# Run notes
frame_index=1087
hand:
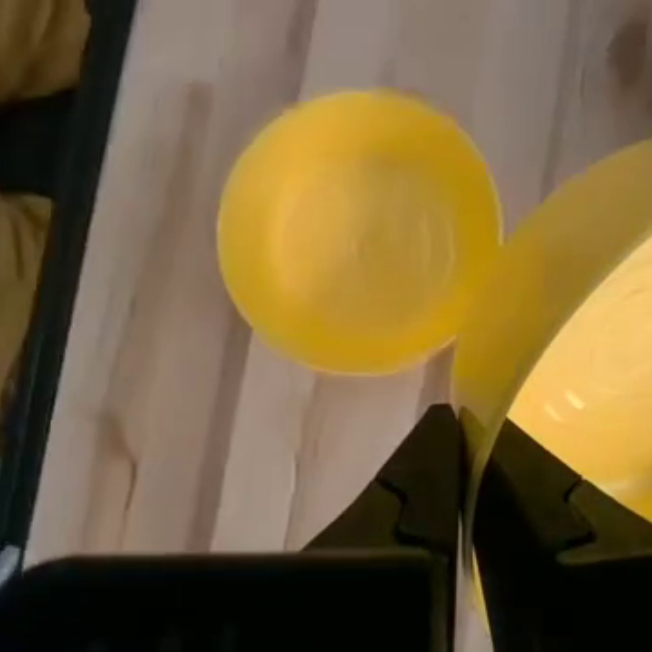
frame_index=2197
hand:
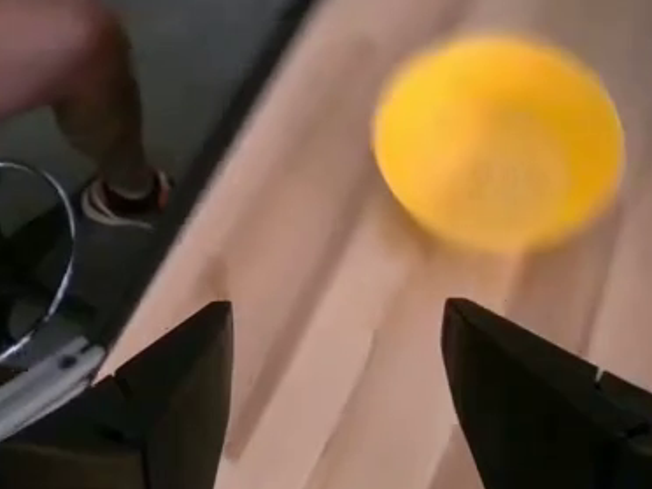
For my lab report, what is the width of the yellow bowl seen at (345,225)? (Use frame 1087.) ~119 millimetres
